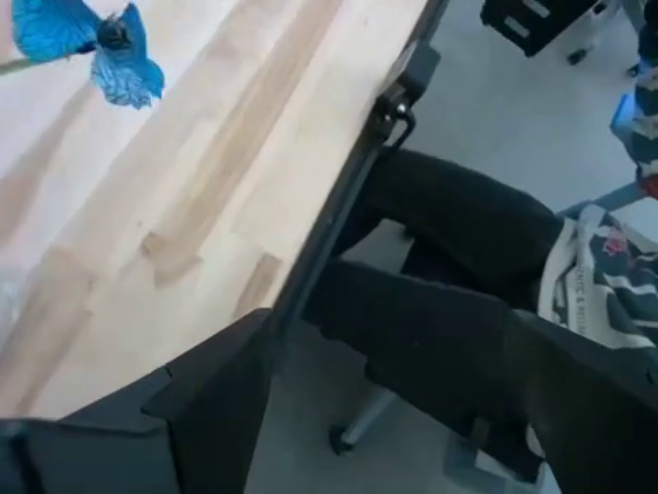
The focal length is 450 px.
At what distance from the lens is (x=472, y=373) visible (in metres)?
0.689

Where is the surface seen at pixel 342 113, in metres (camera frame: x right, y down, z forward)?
(0.013, -0.124, 0.412)

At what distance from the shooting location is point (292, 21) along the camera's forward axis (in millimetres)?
408

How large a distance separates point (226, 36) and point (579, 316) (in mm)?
635

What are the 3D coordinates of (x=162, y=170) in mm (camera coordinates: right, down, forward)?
(-125, -57, 341)

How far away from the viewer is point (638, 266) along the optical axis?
68.2 centimetres

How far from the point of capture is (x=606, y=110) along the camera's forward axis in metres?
1.908

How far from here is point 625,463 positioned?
2.53 inches

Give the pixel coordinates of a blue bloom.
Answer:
(95, 40)

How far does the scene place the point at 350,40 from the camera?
1.412ft

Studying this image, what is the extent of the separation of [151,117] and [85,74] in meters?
0.052

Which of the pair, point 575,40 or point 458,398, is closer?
point 458,398

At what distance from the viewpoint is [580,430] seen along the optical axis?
75mm

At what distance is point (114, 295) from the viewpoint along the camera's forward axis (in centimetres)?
31.4

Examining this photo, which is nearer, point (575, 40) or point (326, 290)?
point (326, 290)

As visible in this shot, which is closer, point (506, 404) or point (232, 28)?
point (232, 28)
